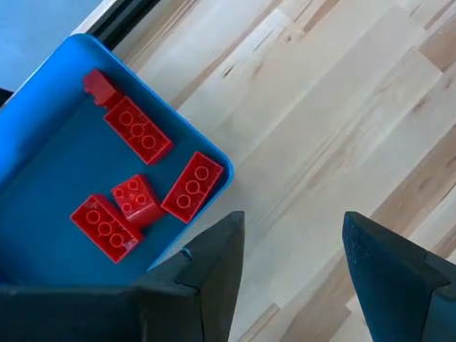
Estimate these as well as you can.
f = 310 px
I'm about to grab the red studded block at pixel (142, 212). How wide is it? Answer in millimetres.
35 millimeters

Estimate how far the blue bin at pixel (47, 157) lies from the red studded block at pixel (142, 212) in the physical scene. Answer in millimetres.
124 millimeters

